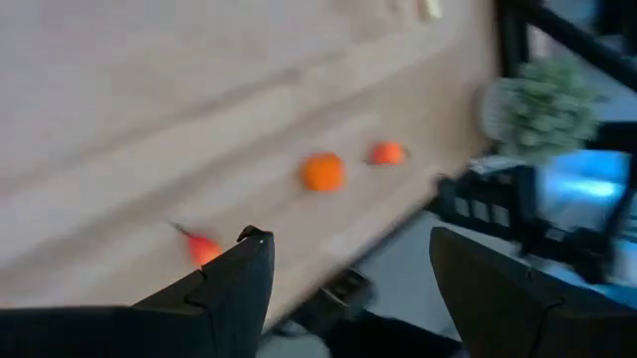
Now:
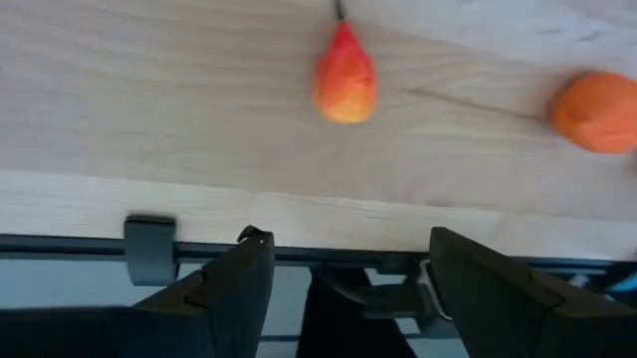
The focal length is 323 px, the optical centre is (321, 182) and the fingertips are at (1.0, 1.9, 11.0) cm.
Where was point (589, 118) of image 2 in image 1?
[317, 180]
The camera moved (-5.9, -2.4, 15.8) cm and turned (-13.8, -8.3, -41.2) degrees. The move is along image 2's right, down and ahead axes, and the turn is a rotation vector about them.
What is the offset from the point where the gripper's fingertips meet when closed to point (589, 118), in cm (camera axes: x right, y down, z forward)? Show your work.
In image 1: (317, 180)
Lens distortion: small
Corrected for the turn = (317, 180) rotated by (13.8, 8.3, 41.2) degrees = (391, 121)
Parallax in x = 391 − 589 = -198 px
Pixels from centre = 391 − 321 = 70 px
Depth = (focal length × move right − pixels from centre × move ahead) ÷ parallax = (323 × (-5.9) − 70 × 15.8) ÷ (-198) = (-1905.7 − 1106) ÷ (-198) = -3011.7 ÷ (-198) = 15.2 cm
Right of the camera ≈ 12.8 cm
Down from the camera ≈ -3.0 cm
From the fingertips = (right, down, depth) − fingertips = (12.8, -3.0, 15.2) − (1.0, 1.9, 11.0) = (11.8, -4.9, 4.2) cm
Between the fingers? no
